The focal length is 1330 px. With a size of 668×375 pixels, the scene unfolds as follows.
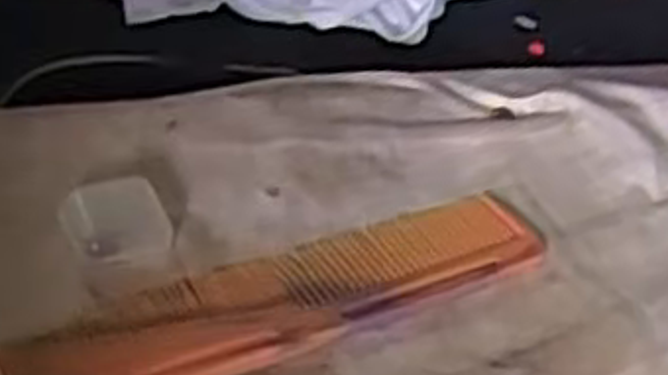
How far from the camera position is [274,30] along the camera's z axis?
62.5 cm

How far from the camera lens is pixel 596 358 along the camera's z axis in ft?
1.512

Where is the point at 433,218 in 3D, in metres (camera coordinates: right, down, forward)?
(0.037, 0.012, 0.501)

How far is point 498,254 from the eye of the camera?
48.5 cm

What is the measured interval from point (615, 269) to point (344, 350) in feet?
0.372

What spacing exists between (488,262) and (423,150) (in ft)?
0.209

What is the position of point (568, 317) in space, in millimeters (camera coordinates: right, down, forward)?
(82, 45, 473)

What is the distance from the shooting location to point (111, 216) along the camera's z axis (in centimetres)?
46.0

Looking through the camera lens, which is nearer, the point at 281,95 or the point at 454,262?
the point at 454,262

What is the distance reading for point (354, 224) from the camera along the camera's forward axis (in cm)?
49.5

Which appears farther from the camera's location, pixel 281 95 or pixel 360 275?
pixel 281 95

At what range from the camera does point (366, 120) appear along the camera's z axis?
0.529 meters

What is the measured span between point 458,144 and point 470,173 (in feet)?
0.054

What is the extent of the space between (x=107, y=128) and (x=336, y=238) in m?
0.100

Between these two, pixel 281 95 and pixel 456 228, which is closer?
pixel 456 228

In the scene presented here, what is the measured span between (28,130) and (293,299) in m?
0.129

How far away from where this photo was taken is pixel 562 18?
0.701 m

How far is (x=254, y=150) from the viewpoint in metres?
0.509

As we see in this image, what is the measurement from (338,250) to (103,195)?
0.087 m

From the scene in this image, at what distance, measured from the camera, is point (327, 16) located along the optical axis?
0.614 m

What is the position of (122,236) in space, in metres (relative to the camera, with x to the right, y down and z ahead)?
(-0.073, 0.017, 0.455)
